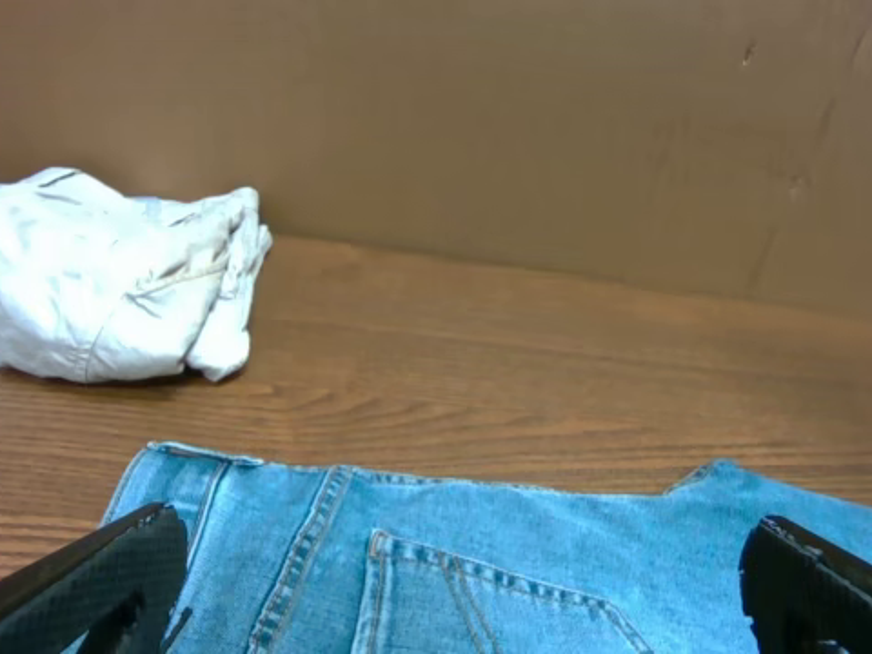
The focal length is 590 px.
which is closer to the gripper's fingertips, the cream-white garment at (64, 280) or the jeans at (351, 560)? give the object's name.
the jeans

I need the image direction: is the pocket at (449, 605) up or down from the cream-white garment at (64, 280) in this shot?
down

If the robot picked up the cream-white garment at (64, 280), would it need to carry it left or right to reach the pocket at (449, 605)?
right

If we drive the gripper forward 6 centimeters, do the fingertips stop short of the point where they'd be even with the pocket at (449, 605)? (Y/N)
Y

